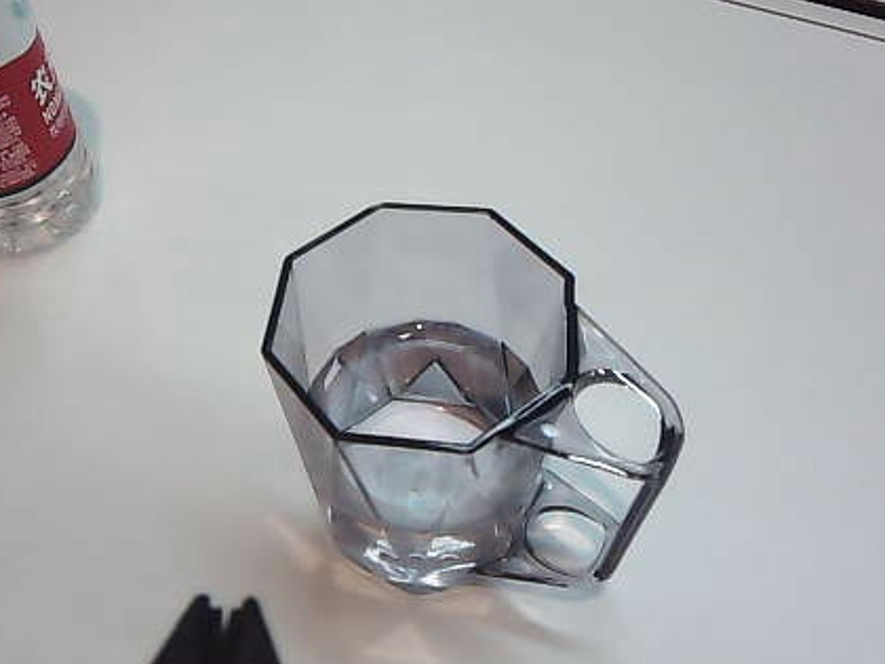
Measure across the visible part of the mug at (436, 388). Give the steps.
Physical span ~ 13.0 cm
Edge pixels: (316, 239), (592, 582)
Span in the image = sqrt((592 - 316)**2 + (582 - 239)**2) = 440 px
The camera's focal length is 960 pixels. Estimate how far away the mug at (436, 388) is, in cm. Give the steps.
Depth = focal length * physical span / span in the image = 960 * 13.0 / 440 = 28.4 cm
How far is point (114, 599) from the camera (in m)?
0.305
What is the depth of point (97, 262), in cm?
40.0
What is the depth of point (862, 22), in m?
0.454
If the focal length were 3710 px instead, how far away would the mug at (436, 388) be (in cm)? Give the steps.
Depth = focal length * physical span / span in the image = 3710 * 13.0 / 440 = 109.6 cm
